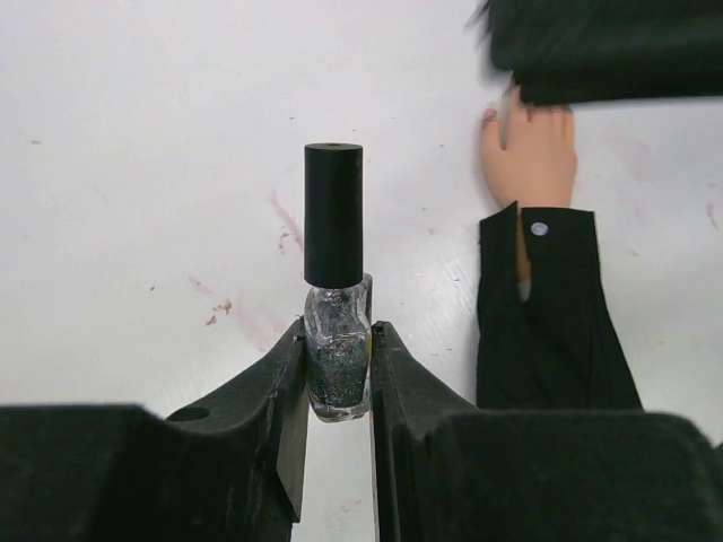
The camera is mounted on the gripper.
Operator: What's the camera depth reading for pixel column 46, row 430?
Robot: Approximately 3 cm.
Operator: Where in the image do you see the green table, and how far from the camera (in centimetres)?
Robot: Not visible.
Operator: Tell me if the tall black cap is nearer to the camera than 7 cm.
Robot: No.
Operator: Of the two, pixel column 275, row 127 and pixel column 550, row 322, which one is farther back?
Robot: Pixel column 275, row 127.
